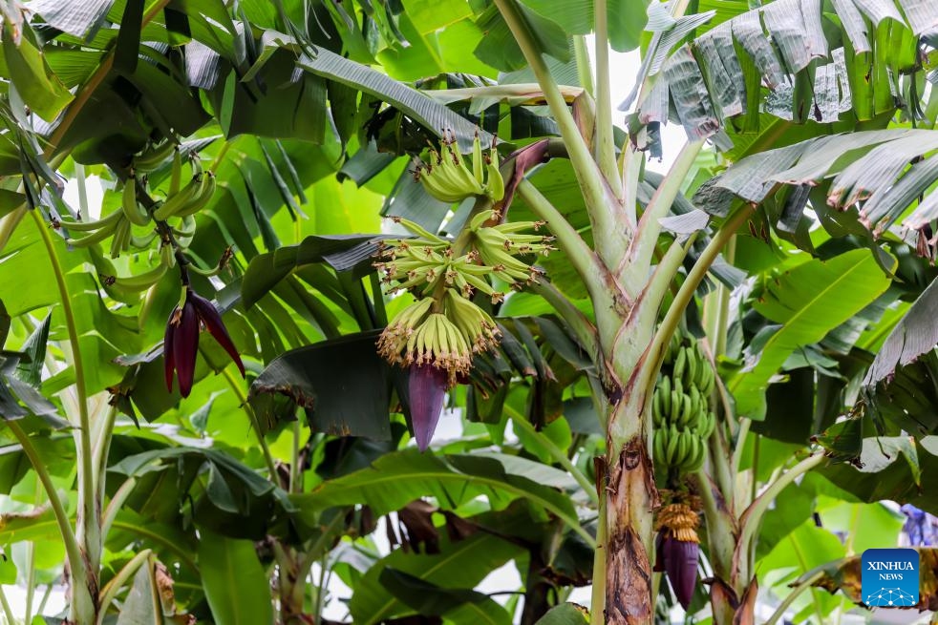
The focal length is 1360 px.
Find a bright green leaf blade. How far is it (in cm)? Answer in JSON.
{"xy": [806, 315], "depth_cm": 476.2}
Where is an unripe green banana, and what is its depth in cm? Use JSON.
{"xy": [92, 224], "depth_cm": 364.2}
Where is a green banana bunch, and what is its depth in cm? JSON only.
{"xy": [683, 406], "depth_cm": 428.5}
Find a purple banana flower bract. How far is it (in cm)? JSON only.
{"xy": [189, 340], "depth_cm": 359.3}
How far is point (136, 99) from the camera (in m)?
3.88
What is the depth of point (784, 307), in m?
4.85
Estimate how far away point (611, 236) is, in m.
3.94
